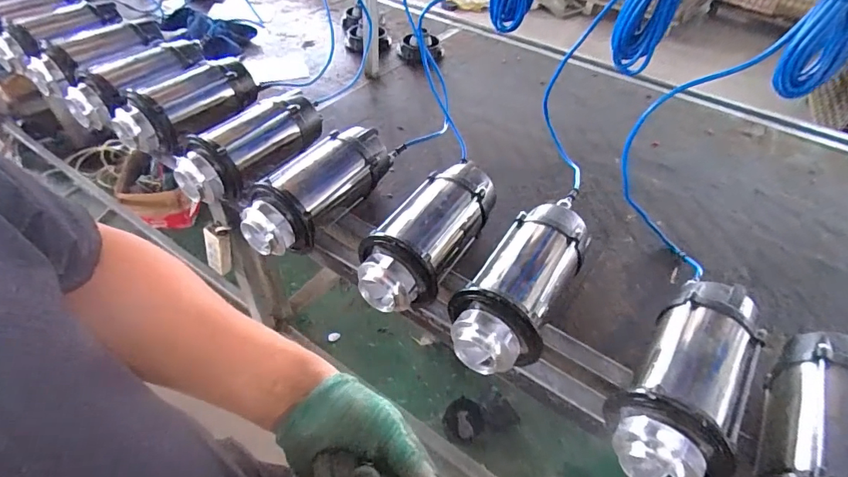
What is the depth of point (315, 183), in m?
0.770
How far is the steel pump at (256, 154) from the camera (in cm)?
90.2
